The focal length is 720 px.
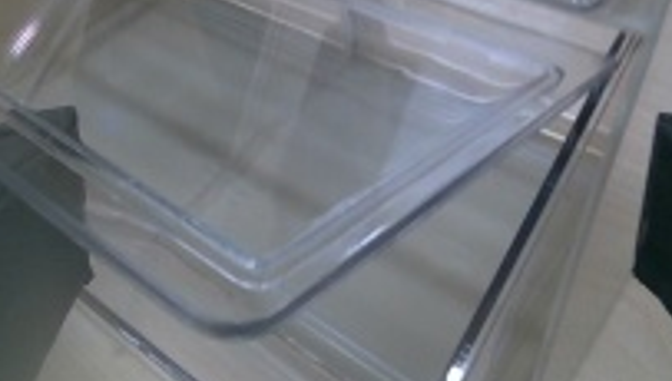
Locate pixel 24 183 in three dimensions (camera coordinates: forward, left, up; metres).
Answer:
(0.077, 0.034, 0.001)

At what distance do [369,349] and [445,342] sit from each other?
0.023m

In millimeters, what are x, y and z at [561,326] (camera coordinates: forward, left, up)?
(159, -48, -28)

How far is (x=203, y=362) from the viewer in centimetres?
22.9

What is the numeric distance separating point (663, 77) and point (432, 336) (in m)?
0.115

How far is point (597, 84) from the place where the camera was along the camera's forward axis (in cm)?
12.8

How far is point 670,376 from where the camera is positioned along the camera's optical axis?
0.214 meters

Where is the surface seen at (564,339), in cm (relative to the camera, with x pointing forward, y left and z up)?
(17.3, -5.2, -3.4)

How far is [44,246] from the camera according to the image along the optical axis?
84 millimetres

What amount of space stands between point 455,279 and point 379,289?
25 mm

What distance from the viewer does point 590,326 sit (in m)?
0.199

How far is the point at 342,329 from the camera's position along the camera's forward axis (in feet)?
0.760

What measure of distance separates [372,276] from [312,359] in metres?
0.034

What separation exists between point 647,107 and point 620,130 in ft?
0.047

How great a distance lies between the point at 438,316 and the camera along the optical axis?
0.760ft

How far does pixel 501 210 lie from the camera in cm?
25.4

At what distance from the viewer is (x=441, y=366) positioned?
0.724ft

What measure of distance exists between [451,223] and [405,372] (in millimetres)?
57
